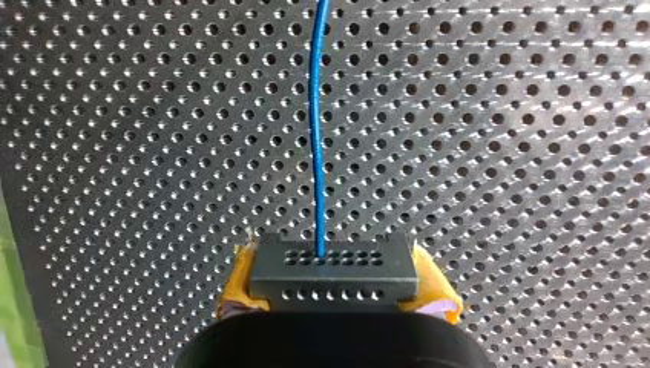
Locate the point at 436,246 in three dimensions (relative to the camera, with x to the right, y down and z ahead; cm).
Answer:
(8.8, 3.9, 37.0)

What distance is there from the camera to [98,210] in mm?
405

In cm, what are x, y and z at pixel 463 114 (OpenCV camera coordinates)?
(9.7, -5.8, 32.7)

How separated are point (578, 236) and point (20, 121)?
45.4 cm

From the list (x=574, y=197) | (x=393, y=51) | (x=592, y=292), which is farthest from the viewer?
(x=592, y=292)

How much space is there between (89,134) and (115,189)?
0.162ft

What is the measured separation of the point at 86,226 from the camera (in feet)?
1.360

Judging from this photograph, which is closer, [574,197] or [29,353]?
[574,197]

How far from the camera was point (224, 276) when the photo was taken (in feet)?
1.356

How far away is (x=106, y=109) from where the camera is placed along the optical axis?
37.0 centimetres

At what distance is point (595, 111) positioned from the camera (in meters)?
0.312

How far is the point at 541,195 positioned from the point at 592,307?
0.111 meters

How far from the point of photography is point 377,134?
1.116 ft

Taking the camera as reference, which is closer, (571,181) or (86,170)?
(571,181)

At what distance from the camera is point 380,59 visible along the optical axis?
322mm

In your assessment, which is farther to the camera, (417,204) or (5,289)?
(5,289)

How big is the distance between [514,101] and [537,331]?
196mm

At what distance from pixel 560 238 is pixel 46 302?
47.4 cm

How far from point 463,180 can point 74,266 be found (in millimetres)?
360

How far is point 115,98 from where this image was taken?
0.361 metres

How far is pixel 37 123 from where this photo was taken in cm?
38.0

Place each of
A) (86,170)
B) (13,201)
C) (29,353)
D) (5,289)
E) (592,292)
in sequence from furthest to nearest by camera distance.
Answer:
(29,353) > (5,289) > (13,201) > (86,170) > (592,292)

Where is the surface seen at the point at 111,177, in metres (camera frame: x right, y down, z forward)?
(-0.182, -0.017, 0.390)
